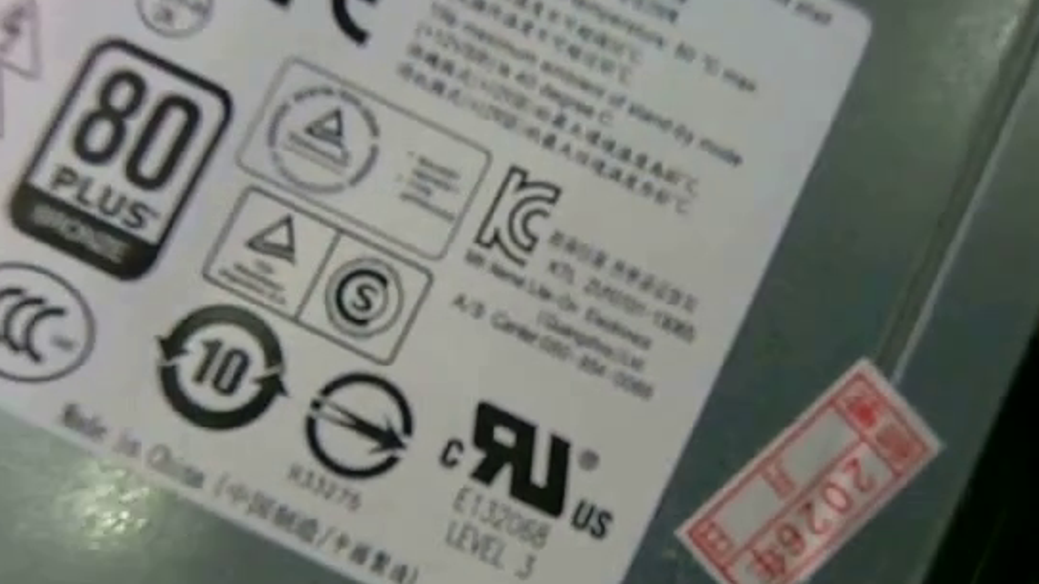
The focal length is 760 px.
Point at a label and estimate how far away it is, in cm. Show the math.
Pixel: (860, 445)
Opposite edges: (715, 579), (906, 402)
Size in the image = sqrt((906 - 715)^2 + (579 - 402)^2) = 260 px
Actual size: about 1.5 cm
Depth = focal length * actual size / size in the image = 760 * 1.5 / 260 = 4.4 cm
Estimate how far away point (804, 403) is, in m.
0.043
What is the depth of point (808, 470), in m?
0.043
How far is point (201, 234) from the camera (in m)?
0.042
